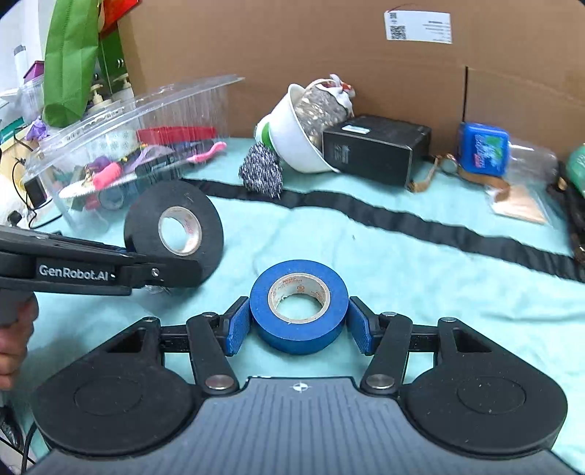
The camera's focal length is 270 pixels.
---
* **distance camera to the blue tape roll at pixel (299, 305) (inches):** 6
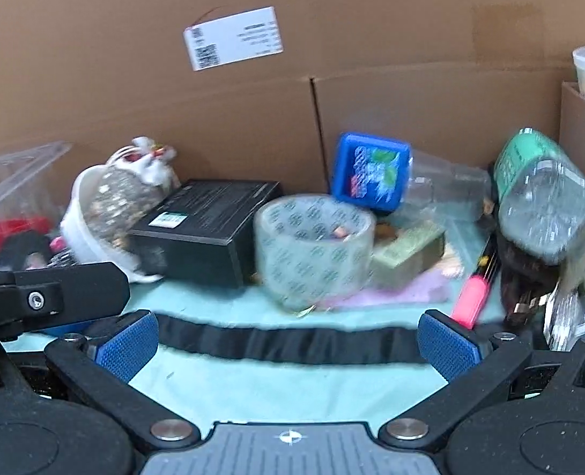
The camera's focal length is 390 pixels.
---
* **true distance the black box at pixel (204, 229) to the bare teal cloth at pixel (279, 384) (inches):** 5
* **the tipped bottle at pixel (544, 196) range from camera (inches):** 8
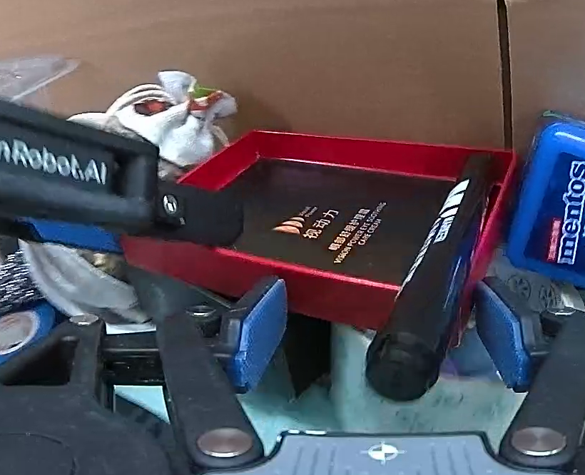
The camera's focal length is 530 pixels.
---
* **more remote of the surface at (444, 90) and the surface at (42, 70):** surface at (42, 70)
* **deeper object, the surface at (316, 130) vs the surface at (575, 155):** surface at (316, 130)
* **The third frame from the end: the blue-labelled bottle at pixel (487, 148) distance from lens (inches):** 9
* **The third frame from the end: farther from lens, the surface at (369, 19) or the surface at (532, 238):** surface at (369, 19)
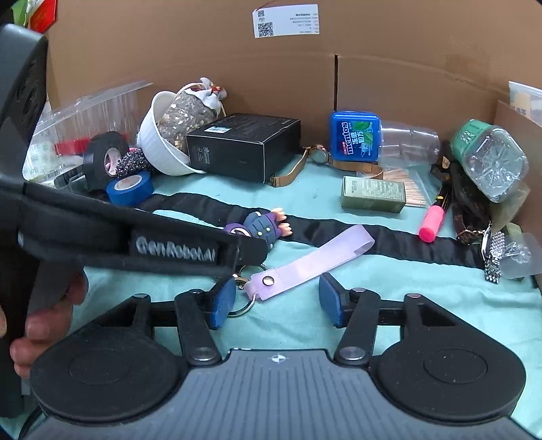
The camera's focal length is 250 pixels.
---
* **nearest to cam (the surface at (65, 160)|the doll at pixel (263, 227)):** doll at pixel (263, 227)
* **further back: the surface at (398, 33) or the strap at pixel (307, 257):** surface at (398, 33)
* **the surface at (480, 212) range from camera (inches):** 7
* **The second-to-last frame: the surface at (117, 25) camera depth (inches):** 12
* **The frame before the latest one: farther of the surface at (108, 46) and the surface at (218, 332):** surface at (108, 46)
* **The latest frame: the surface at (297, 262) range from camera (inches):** 7
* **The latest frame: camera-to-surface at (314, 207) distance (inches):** 9
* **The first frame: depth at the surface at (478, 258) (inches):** 7
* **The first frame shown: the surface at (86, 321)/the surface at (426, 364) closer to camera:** surface at (426, 364)
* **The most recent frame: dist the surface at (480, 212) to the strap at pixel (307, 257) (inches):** 7
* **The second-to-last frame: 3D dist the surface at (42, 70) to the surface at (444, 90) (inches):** 10
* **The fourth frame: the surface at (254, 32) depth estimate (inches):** 10
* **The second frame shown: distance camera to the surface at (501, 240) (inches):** 10
